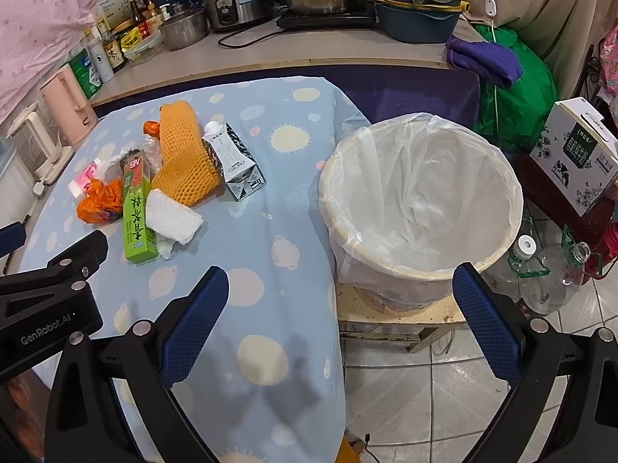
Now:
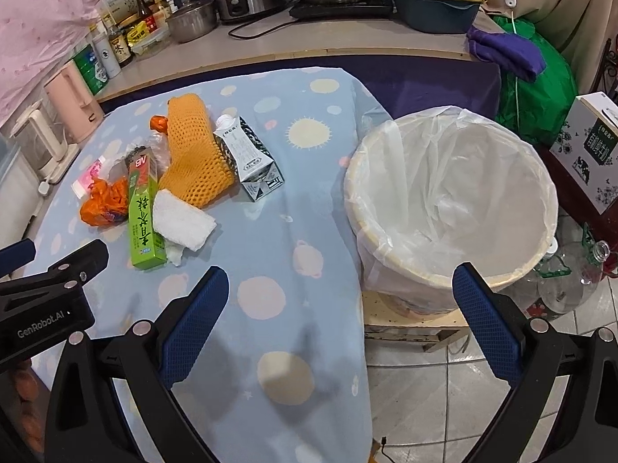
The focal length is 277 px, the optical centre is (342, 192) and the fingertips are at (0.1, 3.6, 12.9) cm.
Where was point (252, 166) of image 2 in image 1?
[236, 168]
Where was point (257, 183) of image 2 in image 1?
[241, 184]
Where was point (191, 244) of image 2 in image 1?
[181, 238]
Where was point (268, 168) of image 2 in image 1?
[250, 170]
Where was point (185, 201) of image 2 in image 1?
[175, 199]
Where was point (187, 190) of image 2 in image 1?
[177, 190]
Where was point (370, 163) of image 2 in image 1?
[344, 166]
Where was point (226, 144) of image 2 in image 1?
[213, 148]
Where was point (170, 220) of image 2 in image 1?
[161, 217]
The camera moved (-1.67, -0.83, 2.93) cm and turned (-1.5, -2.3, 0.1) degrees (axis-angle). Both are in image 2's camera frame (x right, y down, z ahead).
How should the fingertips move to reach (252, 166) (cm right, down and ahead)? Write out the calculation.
In image 1: (236, 168)
Lens distortion: small
Corrected for the turn = (236, 168) rotated by (1.5, 2.3, -0.1) degrees = (248, 161)
Parallax in y = 161 − 166 = -5 px, too small to triangulate
Depth by eye ≈ 30.0 cm
Right of the camera ≈ -10.1 cm
Down from the camera ≈ -2.9 cm
From the fingertips = (right, down, depth) − fingertips = (-10.1, -2.9, 30.0) − (0.1, 3.6, 12.9) = (-10.2, -6.5, 17.1) cm
Between the fingers? no
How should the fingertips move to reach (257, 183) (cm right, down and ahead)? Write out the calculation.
In image 1: (241, 184)
Lens distortion: small
Corrected for the turn = (241, 184) rotated by (1.5, 2.3, -0.1) degrees = (253, 177)
Parallax in y = 177 − 183 = -6 px, too small to triangulate
Depth by eye ≈ 31.3 cm
Right of the camera ≈ -9.8 cm
Down from the camera ≈ -1.0 cm
From the fingertips = (right, down, depth) − fingertips = (-9.8, -1.0, 31.3) − (0.1, 3.6, 12.9) = (-9.9, -4.6, 18.4) cm
Between the fingers? no
